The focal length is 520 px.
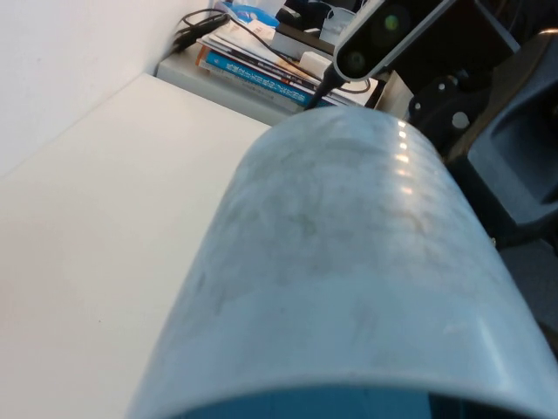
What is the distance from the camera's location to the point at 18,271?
472 mm

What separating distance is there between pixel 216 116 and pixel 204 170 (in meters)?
0.187

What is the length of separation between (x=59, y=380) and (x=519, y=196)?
0.372 metres

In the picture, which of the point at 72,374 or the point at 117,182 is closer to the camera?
the point at 72,374

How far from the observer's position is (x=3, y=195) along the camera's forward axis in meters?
0.538

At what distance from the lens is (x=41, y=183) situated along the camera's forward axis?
582 millimetres

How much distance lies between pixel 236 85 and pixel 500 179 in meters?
0.884

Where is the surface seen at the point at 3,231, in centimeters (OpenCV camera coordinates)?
(-26.5, 1.9, 50.6)

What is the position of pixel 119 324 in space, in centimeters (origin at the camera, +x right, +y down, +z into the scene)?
(-14.1, 9.9, 46.2)

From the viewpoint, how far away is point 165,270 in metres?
0.538

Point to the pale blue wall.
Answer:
[349, 279]

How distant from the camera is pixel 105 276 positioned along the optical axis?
1.649 feet

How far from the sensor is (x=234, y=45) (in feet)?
3.227

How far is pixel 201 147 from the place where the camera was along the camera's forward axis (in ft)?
2.559

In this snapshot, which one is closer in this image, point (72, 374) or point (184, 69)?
point (72, 374)

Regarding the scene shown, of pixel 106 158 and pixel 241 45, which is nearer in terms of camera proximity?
pixel 106 158

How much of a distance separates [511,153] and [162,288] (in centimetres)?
42.1

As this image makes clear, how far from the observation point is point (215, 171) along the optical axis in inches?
28.93
